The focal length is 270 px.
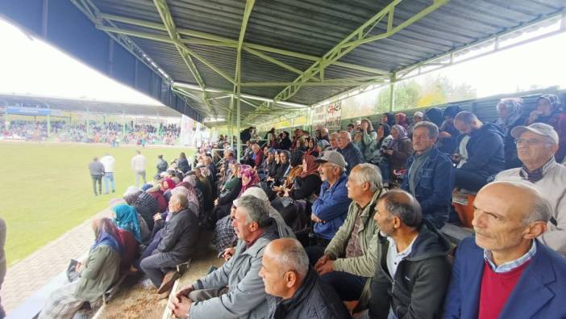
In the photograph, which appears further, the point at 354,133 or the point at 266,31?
the point at 354,133

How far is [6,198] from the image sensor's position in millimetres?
14352

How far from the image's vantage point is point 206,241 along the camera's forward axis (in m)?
4.60

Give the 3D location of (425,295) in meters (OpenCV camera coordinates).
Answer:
(0.74, 0.71, 1.39)

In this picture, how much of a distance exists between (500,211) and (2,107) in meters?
40.7

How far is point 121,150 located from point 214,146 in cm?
2807

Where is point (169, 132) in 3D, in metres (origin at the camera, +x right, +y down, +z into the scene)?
(-19.14, -4.63, 44.97)

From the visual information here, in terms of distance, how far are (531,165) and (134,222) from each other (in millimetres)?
4644

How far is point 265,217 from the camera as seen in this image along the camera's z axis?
7.08 ft

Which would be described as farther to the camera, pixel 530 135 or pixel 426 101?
pixel 426 101

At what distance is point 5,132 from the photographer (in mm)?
39625

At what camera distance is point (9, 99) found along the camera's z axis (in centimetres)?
2480

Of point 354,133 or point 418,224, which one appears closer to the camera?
point 418,224

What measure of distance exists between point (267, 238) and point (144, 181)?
598 inches

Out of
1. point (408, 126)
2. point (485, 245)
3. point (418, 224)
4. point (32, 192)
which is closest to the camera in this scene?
point (485, 245)

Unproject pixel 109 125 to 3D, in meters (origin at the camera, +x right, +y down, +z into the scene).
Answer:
(-29.58, -5.76, 45.31)

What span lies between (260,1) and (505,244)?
11.1 ft

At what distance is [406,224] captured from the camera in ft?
5.06

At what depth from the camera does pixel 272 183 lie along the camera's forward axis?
218 inches

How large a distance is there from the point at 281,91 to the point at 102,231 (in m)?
7.17

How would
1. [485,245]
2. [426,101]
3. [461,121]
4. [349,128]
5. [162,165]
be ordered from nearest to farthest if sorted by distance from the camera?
1. [485,245]
2. [461,121]
3. [349,128]
4. [162,165]
5. [426,101]

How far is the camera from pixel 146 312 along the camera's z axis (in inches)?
120

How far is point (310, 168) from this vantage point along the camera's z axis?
371 cm
